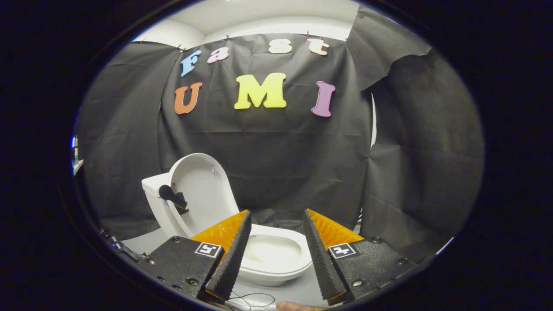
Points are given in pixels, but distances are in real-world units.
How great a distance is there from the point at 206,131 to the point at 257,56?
72.5 centimetres

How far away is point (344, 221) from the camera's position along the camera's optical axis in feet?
2.725

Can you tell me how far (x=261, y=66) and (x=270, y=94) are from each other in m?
0.261

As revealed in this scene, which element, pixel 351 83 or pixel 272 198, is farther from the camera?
pixel 272 198

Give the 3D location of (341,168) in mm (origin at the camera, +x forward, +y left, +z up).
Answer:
(826, -385, -79)

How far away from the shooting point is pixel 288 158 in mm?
914

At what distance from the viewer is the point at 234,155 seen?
931 millimetres

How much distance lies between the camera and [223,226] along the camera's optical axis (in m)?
0.114

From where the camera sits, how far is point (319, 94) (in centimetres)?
73.3

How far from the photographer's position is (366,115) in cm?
63.5

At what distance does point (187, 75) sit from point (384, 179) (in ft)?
5.294

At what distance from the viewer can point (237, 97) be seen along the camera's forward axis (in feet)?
2.657

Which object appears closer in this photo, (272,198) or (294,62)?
(294,62)

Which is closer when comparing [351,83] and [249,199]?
[351,83]

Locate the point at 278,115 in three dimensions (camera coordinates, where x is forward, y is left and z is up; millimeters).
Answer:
(822, 15, 298)

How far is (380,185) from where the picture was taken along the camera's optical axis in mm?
544

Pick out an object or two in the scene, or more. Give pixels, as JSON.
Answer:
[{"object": "thin cable", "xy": [252, 298]}, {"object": "tank", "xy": [152, 183]}, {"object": "raised lid", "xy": [203, 194]}]

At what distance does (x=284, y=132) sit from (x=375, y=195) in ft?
2.268
